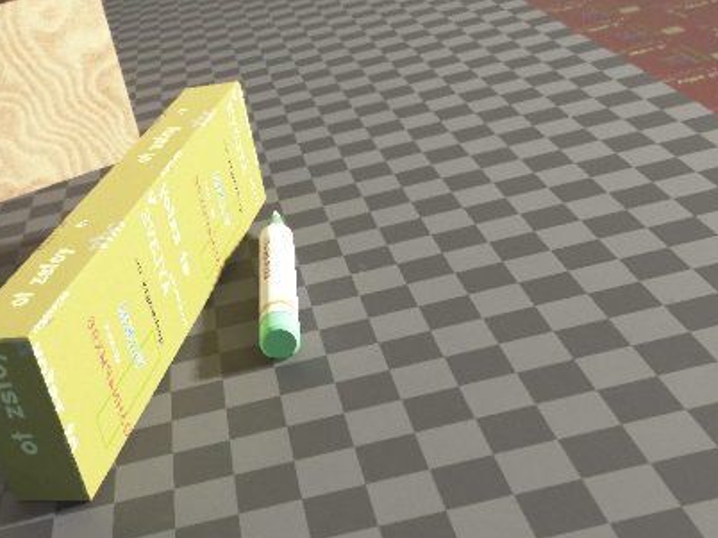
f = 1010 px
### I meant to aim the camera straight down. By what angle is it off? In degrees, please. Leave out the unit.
63

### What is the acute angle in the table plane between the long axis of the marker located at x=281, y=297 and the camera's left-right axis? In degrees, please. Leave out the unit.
85

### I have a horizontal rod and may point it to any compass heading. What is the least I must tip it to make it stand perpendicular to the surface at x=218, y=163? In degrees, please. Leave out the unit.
0

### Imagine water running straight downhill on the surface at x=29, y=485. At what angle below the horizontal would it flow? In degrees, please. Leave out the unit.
90

